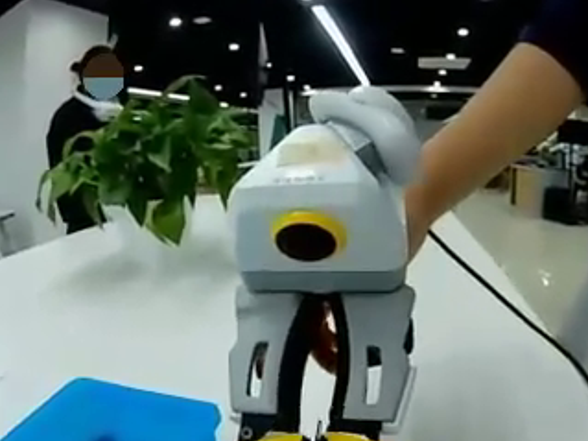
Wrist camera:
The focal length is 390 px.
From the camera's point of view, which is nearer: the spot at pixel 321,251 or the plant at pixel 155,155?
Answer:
spot at pixel 321,251
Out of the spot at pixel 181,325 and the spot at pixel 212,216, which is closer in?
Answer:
spot at pixel 181,325
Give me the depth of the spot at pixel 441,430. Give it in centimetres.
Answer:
23.6
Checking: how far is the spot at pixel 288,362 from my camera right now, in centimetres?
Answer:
16.6
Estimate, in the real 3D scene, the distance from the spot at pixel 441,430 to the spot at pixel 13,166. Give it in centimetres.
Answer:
340.6
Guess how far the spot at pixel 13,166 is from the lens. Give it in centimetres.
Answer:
257.0
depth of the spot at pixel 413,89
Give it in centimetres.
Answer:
558.3
